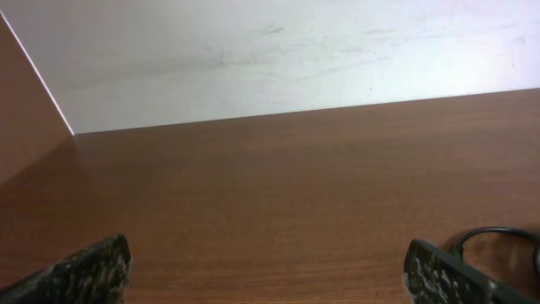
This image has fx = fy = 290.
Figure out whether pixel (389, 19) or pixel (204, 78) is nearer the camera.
Pixel (389, 19) is nearer the lens.
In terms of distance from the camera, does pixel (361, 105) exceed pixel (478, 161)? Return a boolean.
true
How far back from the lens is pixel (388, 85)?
58.4 centimeters.
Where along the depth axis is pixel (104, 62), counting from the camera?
I'd estimate 60.0 centimeters.
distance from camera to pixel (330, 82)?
Close to 59.0 centimeters.
